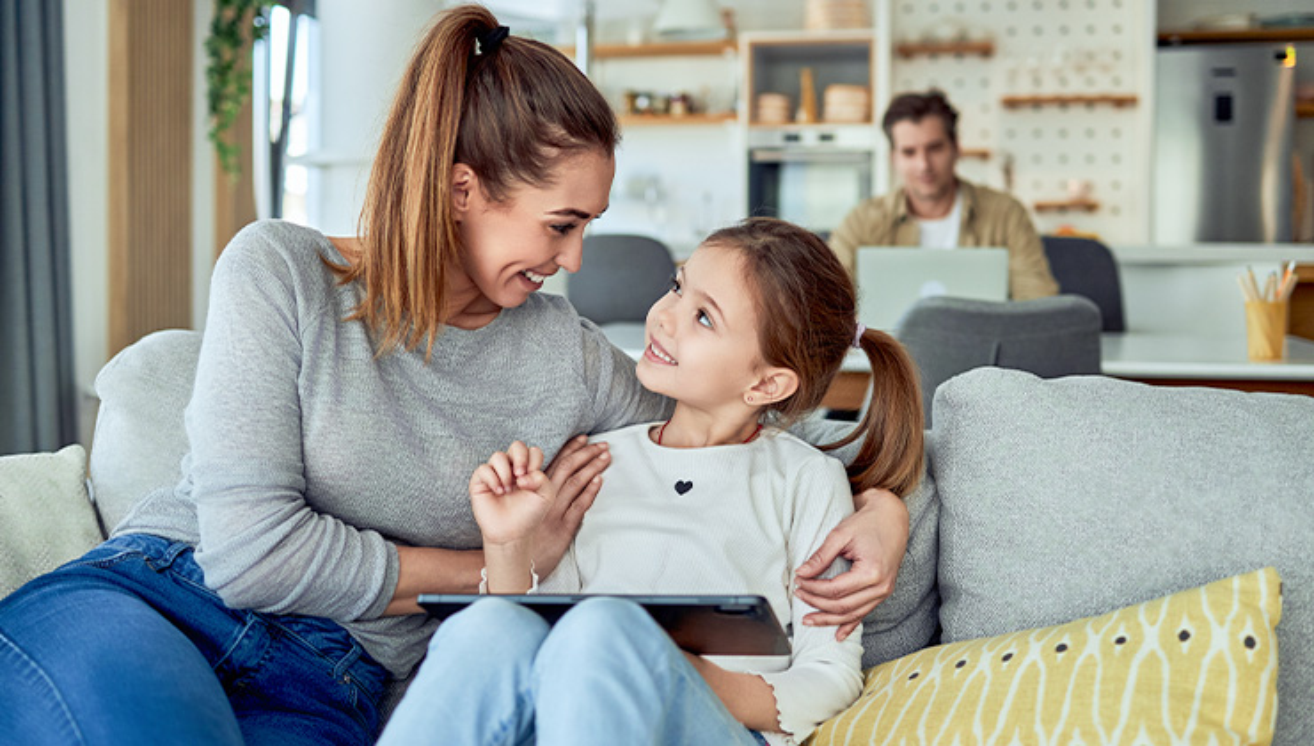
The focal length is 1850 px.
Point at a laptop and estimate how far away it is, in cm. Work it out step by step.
Position in the image: (924, 279)
Edges: (858, 288), (1007, 267)
Apparent size = √((1007 - 858)² + (288 - 267)²) = 150 px
Physical size ≈ 28.0 cm
Distance = focal length × physical size / apparent size = 1850 × 28.0 / 150 = 345.3 cm
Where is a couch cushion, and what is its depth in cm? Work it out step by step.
Position in the image: (141, 420)
Edges: (109, 530), (169, 329)
Apparent size = √((169 - 109)² + (530 - 329)²) = 210 px
Physical size ≈ 26.2 cm
Distance = focal length × physical size / apparent size = 1850 × 26.2 / 210 = 230.8 cm
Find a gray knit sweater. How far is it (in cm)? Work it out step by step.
Position in the image: (357, 436)
Edges: (118, 531), (618, 350)
Apparent size = √((618 - 118)² + (531 - 350)²) = 532 px
Physical size ≈ 58.7 cm
Distance = focal length × physical size / apparent size = 1850 × 58.7 / 532 = 204.1 cm
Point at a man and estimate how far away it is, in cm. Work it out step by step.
Position in the image: (941, 201)
Edges: (881, 125), (1055, 293)
Apparent size = √((1055 - 881)² + (293 - 125)²) = 242 px
Physical size ≈ 52.3 cm
Distance = focal length × physical size / apparent size = 1850 × 52.3 / 242 = 399.8 cm
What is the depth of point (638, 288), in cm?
400.1
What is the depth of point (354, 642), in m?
2.064
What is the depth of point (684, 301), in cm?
213.9
